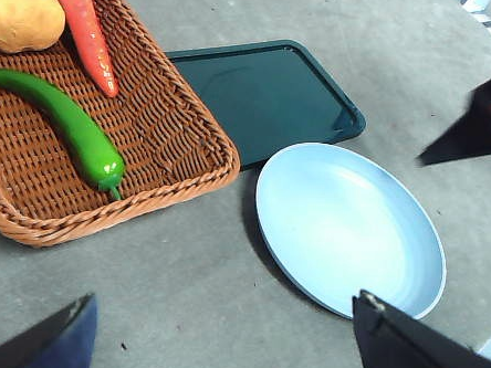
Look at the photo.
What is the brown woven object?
A wicker basket
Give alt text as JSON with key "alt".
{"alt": "A wicker basket of vegetables beside a dark green tray and a light blue oval plate on a grey surface"}
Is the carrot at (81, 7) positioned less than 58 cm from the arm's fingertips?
Yes
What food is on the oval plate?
There is no food on the oval plate; it is empty.
